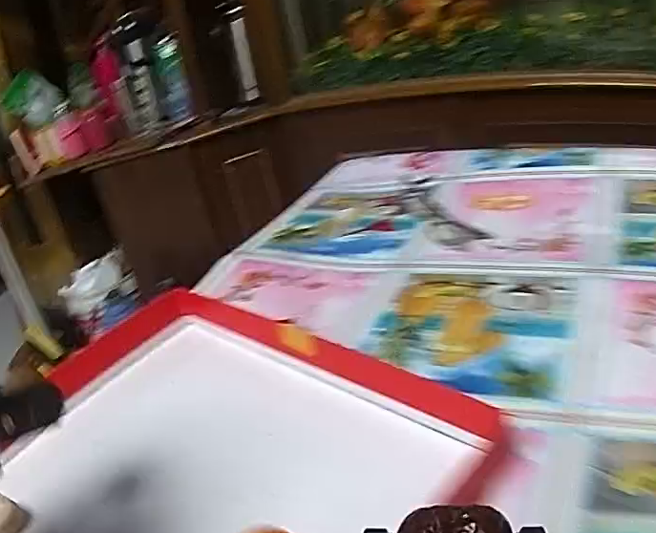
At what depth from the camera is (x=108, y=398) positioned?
339 mm

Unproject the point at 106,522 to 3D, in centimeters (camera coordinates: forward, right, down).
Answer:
(24.6, -11.0, 11.2)

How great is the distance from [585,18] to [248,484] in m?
1.174

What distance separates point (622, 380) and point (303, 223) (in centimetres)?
32.6

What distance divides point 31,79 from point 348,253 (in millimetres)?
1609

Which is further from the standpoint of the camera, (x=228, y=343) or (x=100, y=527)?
(x=228, y=343)

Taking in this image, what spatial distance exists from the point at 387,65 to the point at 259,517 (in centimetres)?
119.9

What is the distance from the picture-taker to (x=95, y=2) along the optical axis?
185.6 centimetres

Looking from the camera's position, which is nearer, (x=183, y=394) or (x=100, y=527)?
(x=100, y=527)

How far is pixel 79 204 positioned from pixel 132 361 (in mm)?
1760

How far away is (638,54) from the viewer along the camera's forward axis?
3.385ft

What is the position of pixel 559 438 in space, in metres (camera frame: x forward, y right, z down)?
(0.234, 0.100, 0.074)

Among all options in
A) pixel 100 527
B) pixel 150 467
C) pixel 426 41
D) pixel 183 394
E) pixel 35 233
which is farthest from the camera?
pixel 35 233

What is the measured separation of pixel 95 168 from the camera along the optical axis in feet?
5.102

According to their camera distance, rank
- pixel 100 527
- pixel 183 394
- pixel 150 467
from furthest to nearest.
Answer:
pixel 183 394
pixel 150 467
pixel 100 527

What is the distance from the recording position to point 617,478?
20.4 cm

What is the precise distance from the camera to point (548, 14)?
1.110 m

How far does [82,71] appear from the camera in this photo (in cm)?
181.6

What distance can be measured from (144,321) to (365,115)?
3.379ft

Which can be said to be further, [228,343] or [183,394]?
[228,343]

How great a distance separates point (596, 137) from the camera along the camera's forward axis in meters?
1.091

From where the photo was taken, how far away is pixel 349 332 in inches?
13.97

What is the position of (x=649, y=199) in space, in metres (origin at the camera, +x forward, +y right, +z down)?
(0.410, 0.245, -0.063)
